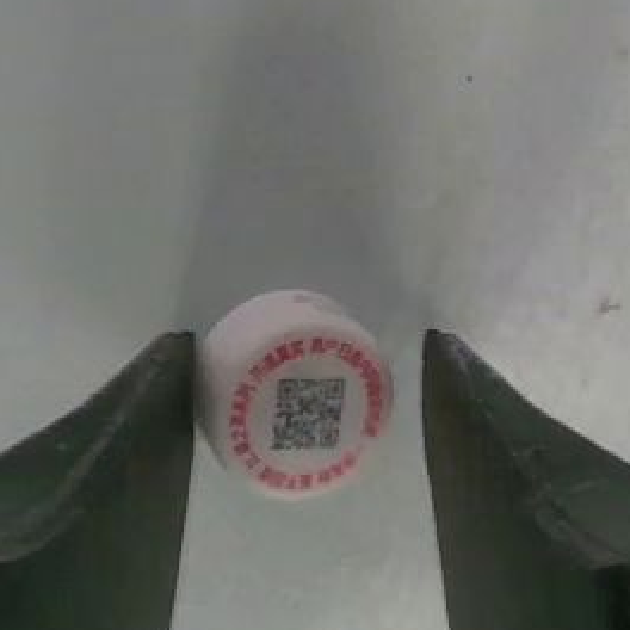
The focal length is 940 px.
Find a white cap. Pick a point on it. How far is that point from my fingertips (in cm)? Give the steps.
Where the fingertips would meet: pixel (306, 357), depth ≈ 14.9 cm
White cap: pixel (299, 397), depth ≈ 14.0 cm
Ahead = object depth - fingertip depth = 14.0 - 14.9 = -0.9 cm
Right of the fingertips ≈ -0.1 cm
Down from the fingertips ≈ 0.5 cm
Distance = sqrt(ahead^2 + right^2 + down^2) = sqrt((-0.9)^2 + (-0.1)^2 + 0.5^2) = 1.0 cm
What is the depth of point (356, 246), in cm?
15.1
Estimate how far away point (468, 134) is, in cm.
14.9
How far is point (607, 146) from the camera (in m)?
0.150
